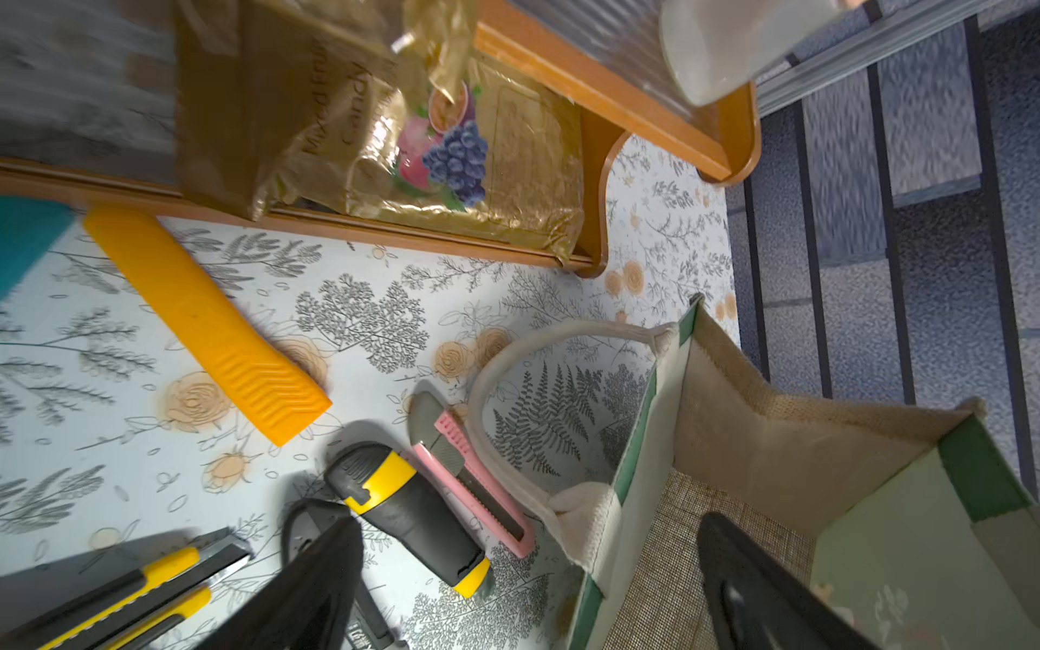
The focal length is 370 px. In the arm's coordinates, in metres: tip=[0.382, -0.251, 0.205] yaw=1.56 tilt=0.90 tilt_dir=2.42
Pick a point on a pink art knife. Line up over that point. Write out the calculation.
Pink art knife: at (473, 478)
Going straight down, the gripper lands at: (353, 448)
Offset right in the picture ≈ 0.089 m
Offset up in the picture ≈ -0.030 m
Picture right, in the arm's axes = (cos(yaw), sin(yaw)) = (cos(1.56), sin(1.56)) = (0.011, 1.000)
Picture up, in the arm's axes = (-sin(yaw), cos(yaw)) = (-1.000, 0.011)
Move = offset right · picture right + offset up · picture up = 0.089 · (0.011, 1.000) + (-0.030) · (-1.000, 0.011) = (0.031, 0.089) m
Goal = tip + move = (0.382, -0.251) + (0.031, 0.089) = (0.413, -0.162) m
Distance to move = √(0.031² + 0.089²) = 0.094 m
Lined up already (within 0.02 m)? 0.094 ≥ 0.02, so no
